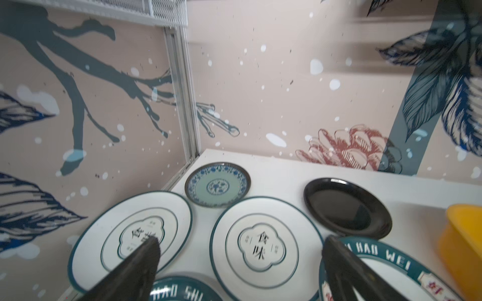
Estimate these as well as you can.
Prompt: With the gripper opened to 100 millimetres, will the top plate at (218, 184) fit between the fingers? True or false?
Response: False.

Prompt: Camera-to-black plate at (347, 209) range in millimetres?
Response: 339

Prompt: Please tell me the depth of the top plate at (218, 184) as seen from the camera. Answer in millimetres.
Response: 408

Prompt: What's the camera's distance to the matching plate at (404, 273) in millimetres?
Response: 241

